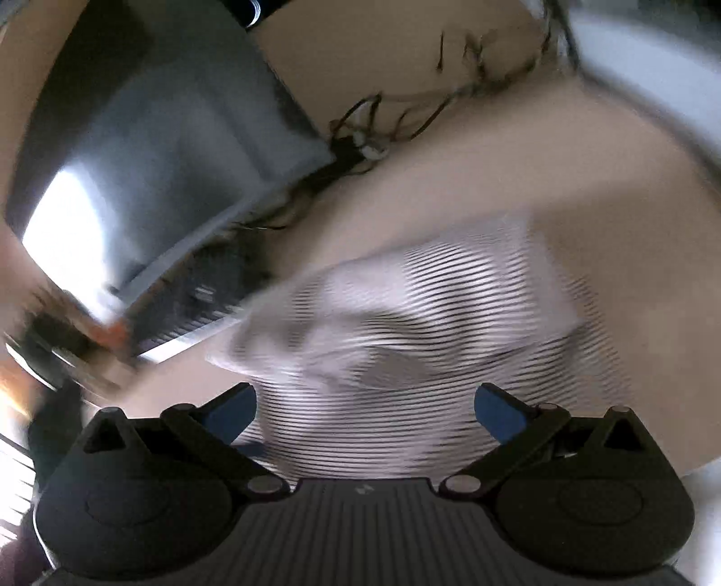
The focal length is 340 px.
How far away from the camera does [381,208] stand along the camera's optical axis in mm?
387

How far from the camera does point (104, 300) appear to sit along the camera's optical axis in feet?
1.896

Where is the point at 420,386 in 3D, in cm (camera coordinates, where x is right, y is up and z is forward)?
(3.6, -5.4, 21.6)

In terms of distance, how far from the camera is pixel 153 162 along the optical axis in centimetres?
35.2

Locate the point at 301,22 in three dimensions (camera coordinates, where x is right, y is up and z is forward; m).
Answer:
(-0.098, 0.423, 0.367)

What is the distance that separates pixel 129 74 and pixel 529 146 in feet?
1.570

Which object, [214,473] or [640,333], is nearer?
[214,473]

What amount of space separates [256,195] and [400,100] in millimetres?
272

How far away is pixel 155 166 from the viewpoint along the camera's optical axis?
0.356 meters

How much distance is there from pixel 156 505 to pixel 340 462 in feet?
0.611

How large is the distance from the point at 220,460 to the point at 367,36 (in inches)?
21.28

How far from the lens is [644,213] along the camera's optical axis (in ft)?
0.618

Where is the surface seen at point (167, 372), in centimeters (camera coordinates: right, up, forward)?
(-31.8, -10.8, 46.6)

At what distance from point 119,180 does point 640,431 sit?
572 mm

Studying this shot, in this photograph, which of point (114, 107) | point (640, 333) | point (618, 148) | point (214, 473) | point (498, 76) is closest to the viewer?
point (214, 473)

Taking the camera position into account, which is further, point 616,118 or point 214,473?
point 616,118

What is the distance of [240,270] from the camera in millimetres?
422

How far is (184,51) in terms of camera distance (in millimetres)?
247

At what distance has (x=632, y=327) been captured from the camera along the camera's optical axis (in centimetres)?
16.1

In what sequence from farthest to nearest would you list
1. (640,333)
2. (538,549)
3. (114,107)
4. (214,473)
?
(114,107)
(640,333)
(214,473)
(538,549)

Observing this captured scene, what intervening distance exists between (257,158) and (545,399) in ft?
1.213

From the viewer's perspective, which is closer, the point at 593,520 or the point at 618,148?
the point at 593,520

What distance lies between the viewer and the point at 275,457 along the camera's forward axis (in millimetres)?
243
